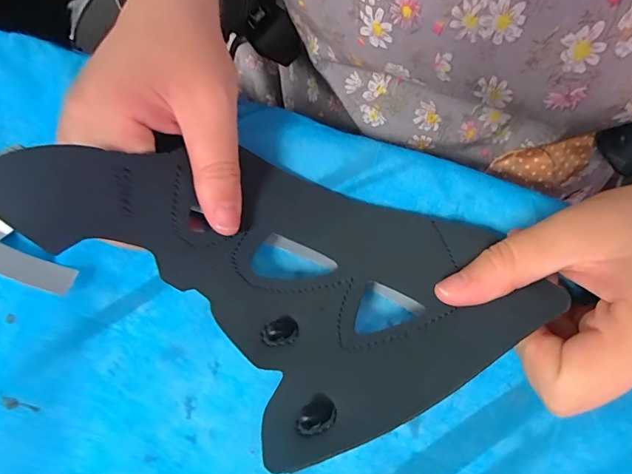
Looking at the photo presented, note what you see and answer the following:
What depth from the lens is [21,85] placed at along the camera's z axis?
274mm

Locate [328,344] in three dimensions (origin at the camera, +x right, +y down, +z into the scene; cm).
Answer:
(0.6, 4.6, 17.4)

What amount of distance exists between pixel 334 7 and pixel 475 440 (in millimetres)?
223

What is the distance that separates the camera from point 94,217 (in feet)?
0.578

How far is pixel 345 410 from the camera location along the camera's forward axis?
0.494 feet

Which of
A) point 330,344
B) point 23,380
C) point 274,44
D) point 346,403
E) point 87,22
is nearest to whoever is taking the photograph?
point 346,403

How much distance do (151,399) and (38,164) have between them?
109 mm

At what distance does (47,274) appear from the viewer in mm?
213

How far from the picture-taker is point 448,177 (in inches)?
8.50

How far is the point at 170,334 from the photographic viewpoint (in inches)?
8.14

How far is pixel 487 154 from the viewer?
0.280 metres

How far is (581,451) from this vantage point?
164 mm

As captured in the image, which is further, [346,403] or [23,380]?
[23,380]

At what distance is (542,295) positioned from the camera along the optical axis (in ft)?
0.484

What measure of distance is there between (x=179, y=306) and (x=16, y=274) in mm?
78

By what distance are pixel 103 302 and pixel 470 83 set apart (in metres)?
0.217

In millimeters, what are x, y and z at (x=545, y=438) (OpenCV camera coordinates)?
(101, 89, 167)

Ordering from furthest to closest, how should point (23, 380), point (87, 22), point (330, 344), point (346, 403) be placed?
1. point (87, 22)
2. point (23, 380)
3. point (330, 344)
4. point (346, 403)

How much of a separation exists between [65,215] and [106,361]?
3.00 inches

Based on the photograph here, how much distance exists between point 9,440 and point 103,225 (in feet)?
0.333

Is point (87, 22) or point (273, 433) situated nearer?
point (273, 433)

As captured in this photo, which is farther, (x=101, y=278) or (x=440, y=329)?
(x=101, y=278)

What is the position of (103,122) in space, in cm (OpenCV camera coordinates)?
(-8.4, -4.5, 18.1)
